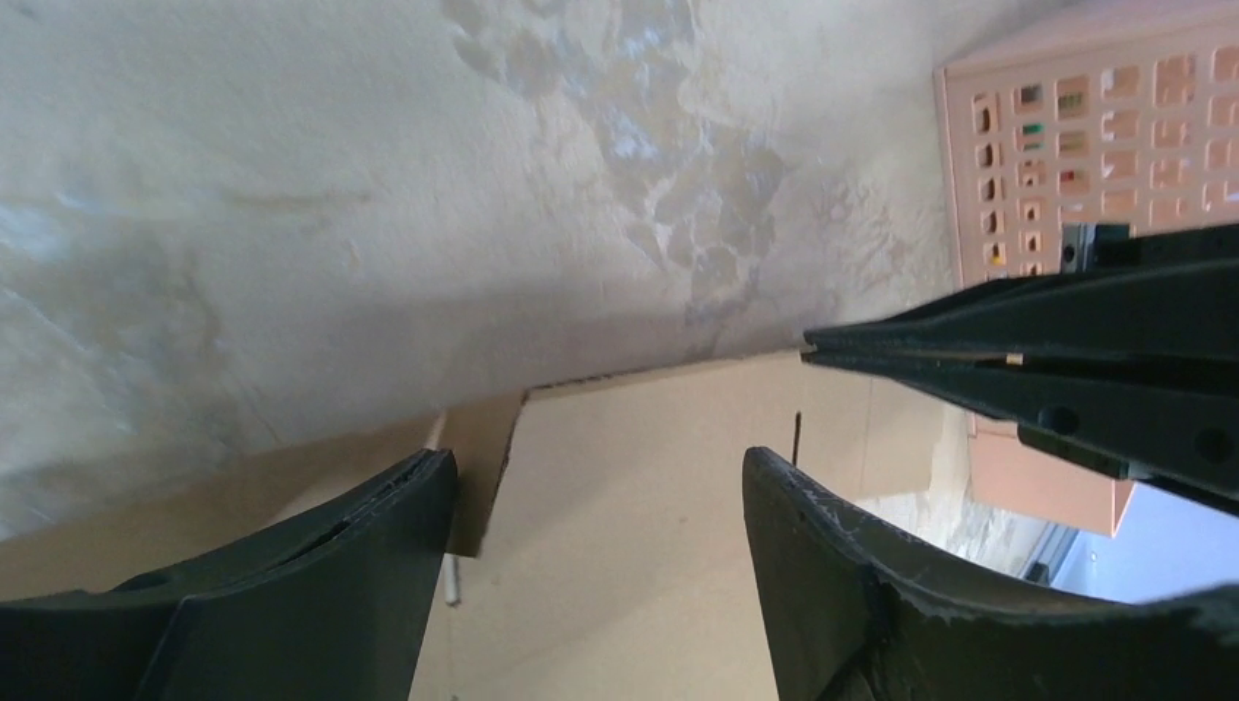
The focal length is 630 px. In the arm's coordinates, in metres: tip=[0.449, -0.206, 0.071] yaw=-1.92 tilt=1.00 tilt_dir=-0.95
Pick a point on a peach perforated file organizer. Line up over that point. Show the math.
Peach perforated file organizer: pixel (1090, 108)
Where the gripper would land: (481, 429)
Offset right in the picture: about 0.310 m
Offset up in the picture: about 0.144 m
Picture right, in the arm's axes = (cos(yaw), sin(yaw)) = (cos(-1.92), sin(-1.92)) = (-0.342, -0.940)
Picture up, in the arm's axes = (-sin(yaw), cos(yaw)) = (0.940, -0.342)
Move = offset right * picture right + offset up * picture up = 0.310 * (-0.342, -0.940) + 0.144 * (0.940, -0.342) = (0.029, -0.341) m
Goal = tip + move = (0.449, -0.206) + (0.029, -0.341) = (0.478, -0.547) m
Length of the move = sqrt(0.029^2 + (-0.341)^2) = 0.342 m
Lined up to begin with (within 0.02 m)? 0.342 >= 0.02, so no
